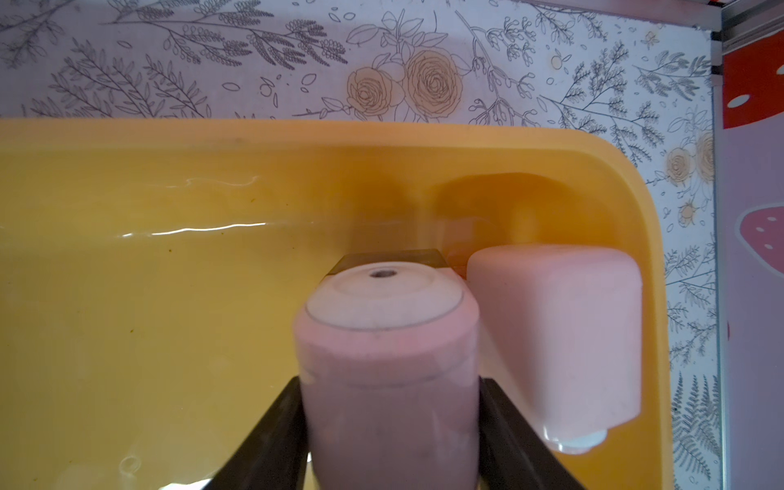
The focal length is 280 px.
I'm trying to aim at the yellow storage box seen at (636, 177) — tell me the sideways and up/down shift.
Answer: right 105mm and up 58mm
How far should I advance the hand so its fingertips are level with the yellow storage box seen at (636, 177)?
Answer: roughly 54mm
